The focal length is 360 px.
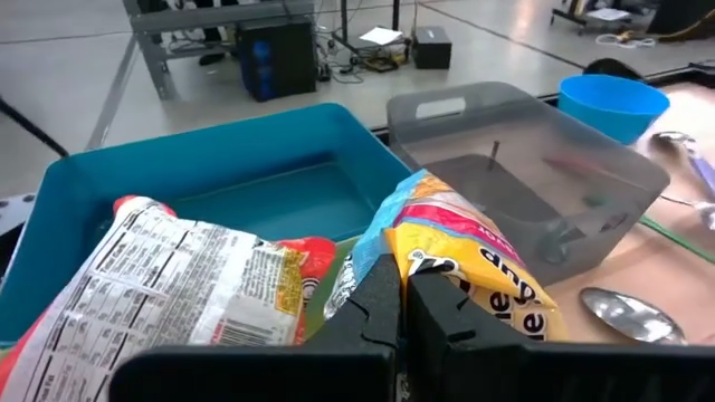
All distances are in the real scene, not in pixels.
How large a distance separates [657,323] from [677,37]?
486.5cm

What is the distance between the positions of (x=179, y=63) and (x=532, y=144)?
3.66 meters

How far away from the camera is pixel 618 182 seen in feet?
0.90

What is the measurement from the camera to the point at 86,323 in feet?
0.44

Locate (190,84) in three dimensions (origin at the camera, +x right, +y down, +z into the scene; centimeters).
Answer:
(-138.1, -97.5, 291.6)

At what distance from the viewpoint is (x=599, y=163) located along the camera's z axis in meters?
0.29

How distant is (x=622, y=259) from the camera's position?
0.942ft

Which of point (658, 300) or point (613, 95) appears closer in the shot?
point (658, 300)

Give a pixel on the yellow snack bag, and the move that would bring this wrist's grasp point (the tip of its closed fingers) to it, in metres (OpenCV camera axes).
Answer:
[475,262], offset (0.020, -0.004, -0.016)

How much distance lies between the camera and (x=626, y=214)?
0.24 meters

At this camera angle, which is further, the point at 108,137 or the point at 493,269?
the point at 108,137

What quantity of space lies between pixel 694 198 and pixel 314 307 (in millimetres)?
385

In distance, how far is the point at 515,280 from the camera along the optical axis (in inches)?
3.74

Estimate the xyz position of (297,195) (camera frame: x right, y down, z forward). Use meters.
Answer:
(-0.062, -0.008, 0.355)

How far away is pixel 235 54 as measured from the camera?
315.4 cm

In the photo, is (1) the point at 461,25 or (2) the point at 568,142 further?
(1) the point at 461,25

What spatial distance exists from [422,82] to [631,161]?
9.399ft

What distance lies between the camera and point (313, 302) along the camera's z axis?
0.610ft
